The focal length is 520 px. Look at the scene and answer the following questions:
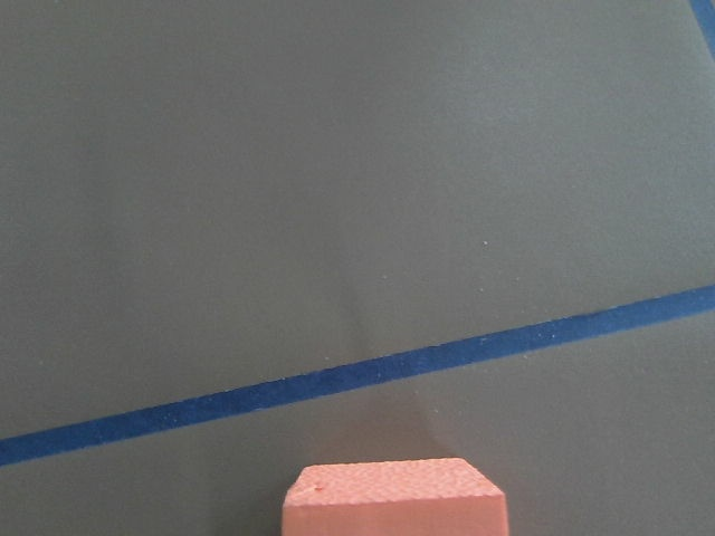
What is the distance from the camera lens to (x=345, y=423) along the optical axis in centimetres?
19.7

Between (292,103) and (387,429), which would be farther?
(292,103)

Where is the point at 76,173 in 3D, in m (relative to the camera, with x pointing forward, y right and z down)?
(0.220, -0.119, -0.041)

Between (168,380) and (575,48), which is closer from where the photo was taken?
(168,380)

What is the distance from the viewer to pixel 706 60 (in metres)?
0.23

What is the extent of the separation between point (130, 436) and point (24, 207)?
0.348 ft

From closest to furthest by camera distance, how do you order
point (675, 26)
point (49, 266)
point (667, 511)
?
point (667, 511) → point (49, 266) → point (675, 26)

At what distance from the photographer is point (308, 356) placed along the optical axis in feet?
0.67

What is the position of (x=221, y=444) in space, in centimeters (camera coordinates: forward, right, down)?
(19.6, -5.1, 6.6)

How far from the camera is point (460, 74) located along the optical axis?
228 mm

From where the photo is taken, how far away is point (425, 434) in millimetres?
196

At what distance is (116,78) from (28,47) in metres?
0.04

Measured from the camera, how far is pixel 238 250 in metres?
0.21

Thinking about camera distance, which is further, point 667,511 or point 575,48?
point 575,48

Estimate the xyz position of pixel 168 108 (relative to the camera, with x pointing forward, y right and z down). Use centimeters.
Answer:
(22.5, -8.2, -7.0)

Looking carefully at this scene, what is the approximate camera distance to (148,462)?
19.5 centimetres

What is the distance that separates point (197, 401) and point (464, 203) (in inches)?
5.21

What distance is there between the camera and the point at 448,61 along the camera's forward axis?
22.9cm

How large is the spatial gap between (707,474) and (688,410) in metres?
0.02

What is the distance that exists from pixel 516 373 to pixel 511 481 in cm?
4.0

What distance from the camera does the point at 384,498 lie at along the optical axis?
0.14m

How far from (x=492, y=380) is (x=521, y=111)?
0.12 metres

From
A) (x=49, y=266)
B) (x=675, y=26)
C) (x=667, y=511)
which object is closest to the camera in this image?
(x=667, y=511)
